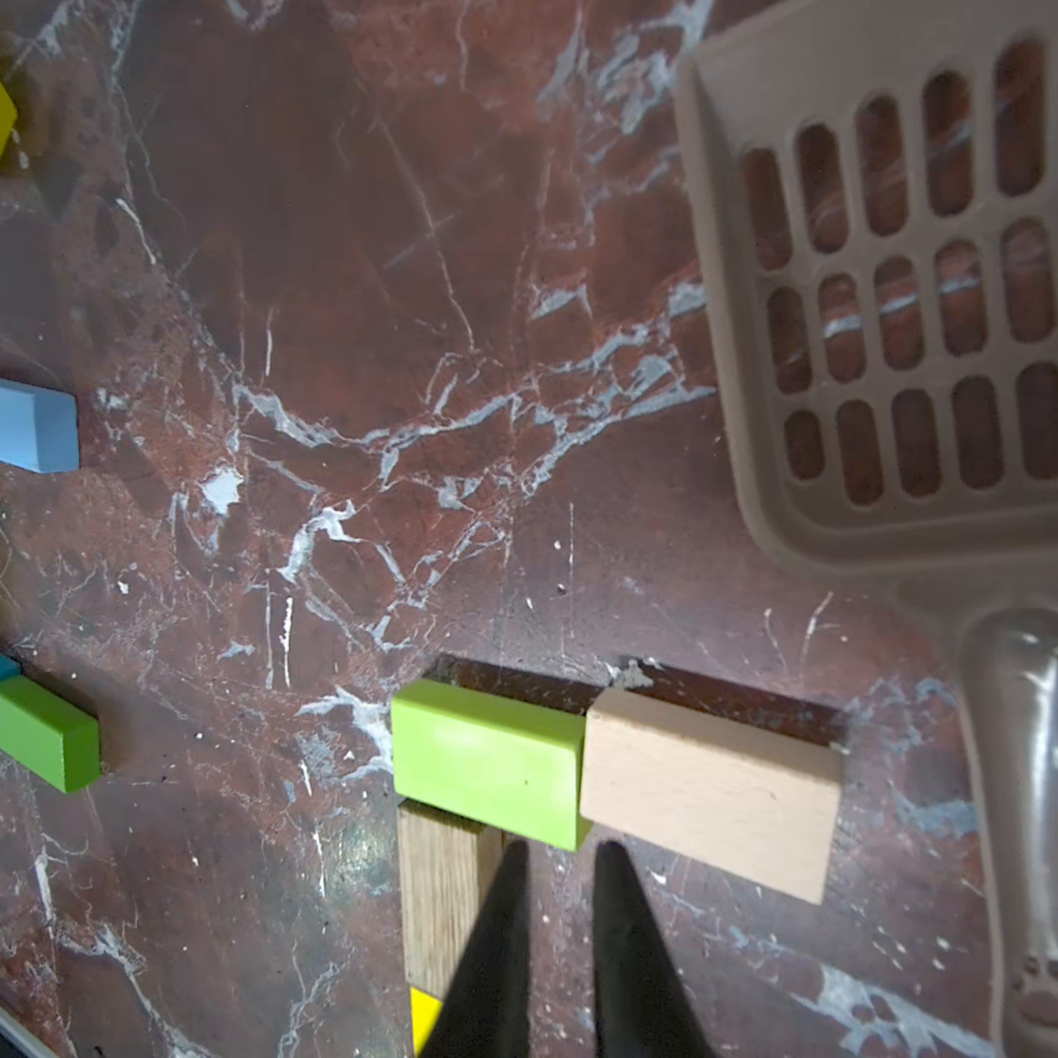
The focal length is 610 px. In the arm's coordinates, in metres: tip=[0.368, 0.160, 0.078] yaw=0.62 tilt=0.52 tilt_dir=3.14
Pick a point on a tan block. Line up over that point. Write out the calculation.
Tan block: at (710, 787)
Where the gripper would land: (681, 679)
Error right in the picture: about 0.011 m
Error up in the picture: about -0.018 m
Picture right, in the arm's axes = (cos(yaw), sin(yaw)) = (cos(0.62), sin(0.62)) = (0.814, 0.581)
Picture up, in the arm's axes = (-sin(yaw), cos(yaw)) = (-0.581, 0.814)
Move = error right * picture right + error up * picture up = 0.011 * (0.814, 0.581) + (-0.018) * (-0.581, 0.814) = (0.019, -0.008) m
New position = tip + move = (0.368, 0.160) + (0.019, -0.008) = (0.387, 0.152) m
Length of the move = sqrt(0.019^2 + (-0.008)^2) = 0.021 m
Already lined up (within 0.02 m)? 0.021 >= 0.02, so no
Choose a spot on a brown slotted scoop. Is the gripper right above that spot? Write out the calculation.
Brown slotted scoop: at (1037, 184)
Where the gripper would land: (681, 679)
Error right in the picture: about 0.063 m
Error up in the picture: about 0.102 m
Picture right, in the arm's axes = (cos(yaw), sin(yaw)) = (cos(0.62), sin(0.62)) = (0.814, 0.581)
Picture up, in the arm's axes = (-sin(yaw), cos(yaw)) = (-0.581, 0.814)
Move = error right * picture right + error up * picture up = 0.063 * (0.814, 0.581) + 0.102 * (-0.581, 0.814) = (-0.008, 0.120) m
New position = tip + move = (0.368, 0.160) + (-0.008, 0.120) = (0.360, 0.280) m
Length of the move = sqrt((-0.008)^2 + 0.120^2) = 0.120 m
Lined up (within 0.02 m)? 0.120 >= 0.02, so no
